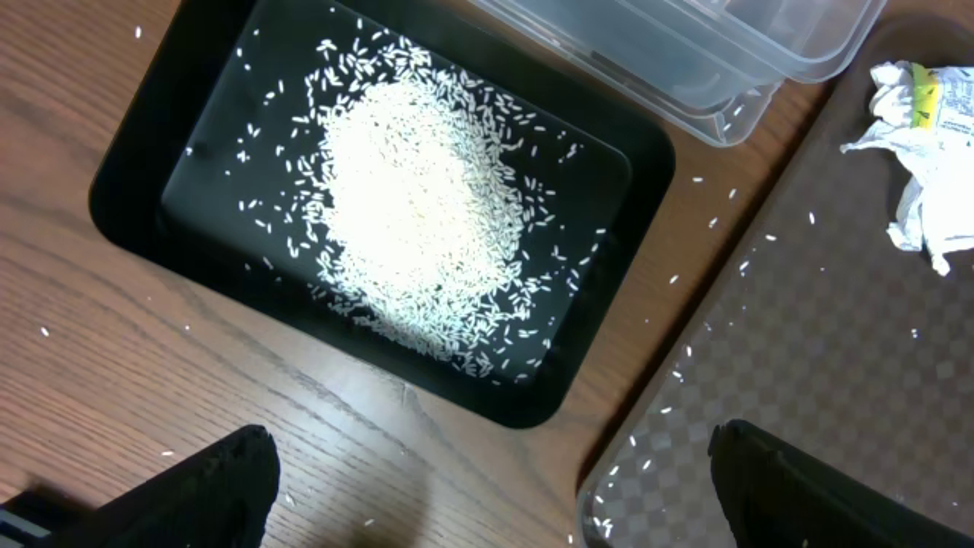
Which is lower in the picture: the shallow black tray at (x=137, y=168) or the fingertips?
In the picture, the fingertips appear lower than the shallow black tray at (x=137, y=168).

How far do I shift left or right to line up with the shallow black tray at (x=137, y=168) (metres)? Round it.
0.19 metres to the left or so.

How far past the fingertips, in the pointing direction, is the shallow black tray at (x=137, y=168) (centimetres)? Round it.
It's 19 centimetres.

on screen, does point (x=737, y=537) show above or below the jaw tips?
In the shot, point (x=737, y=537) is below the jaw tips.

